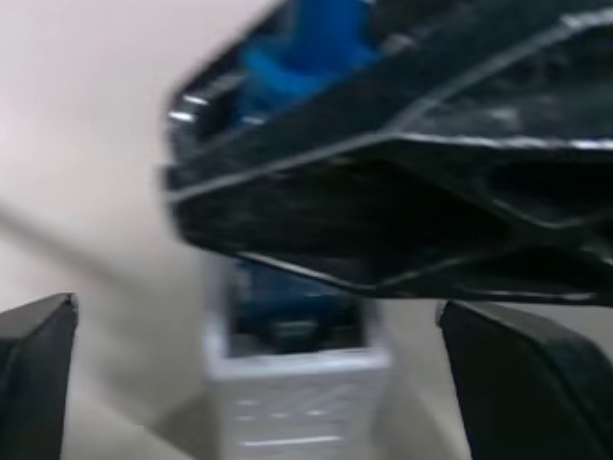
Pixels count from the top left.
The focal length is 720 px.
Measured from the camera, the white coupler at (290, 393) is 87mm away.
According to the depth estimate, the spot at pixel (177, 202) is 68mm from the camera.
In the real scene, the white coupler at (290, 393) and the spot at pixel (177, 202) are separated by 31mm, point to point.
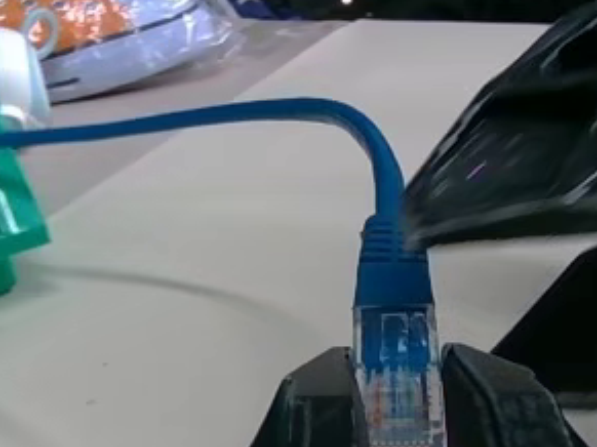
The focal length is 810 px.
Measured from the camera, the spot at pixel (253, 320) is 262mm away.
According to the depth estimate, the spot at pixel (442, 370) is 96mm from the camera.
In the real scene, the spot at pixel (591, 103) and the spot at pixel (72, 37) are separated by 447mm, point to point.
